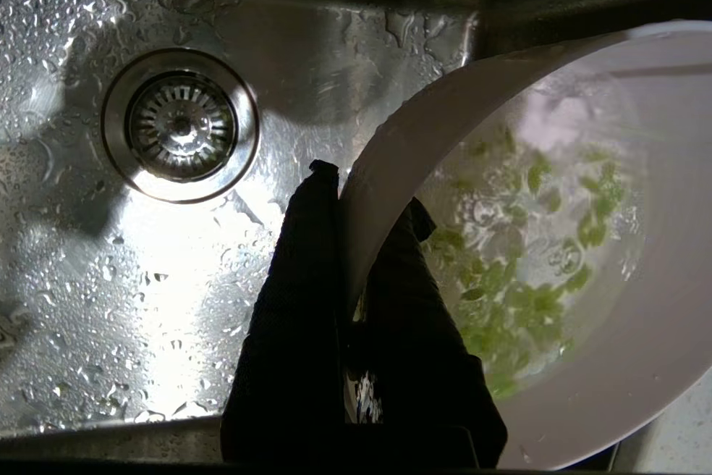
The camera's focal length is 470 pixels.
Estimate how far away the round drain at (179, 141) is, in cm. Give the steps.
Physical size ≈ 12.1 cm
Edge pixels: (176, 49), (182, 202)
Apparent size = √((182 - 176)² + (202 - 49)²) = 153 px
Distance = focal length × physical size / apparent size = 470 × 12.1 / 153 = 37.2 cm
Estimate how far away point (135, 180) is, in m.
0.382
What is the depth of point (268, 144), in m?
0.399
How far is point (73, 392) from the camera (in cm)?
42.1
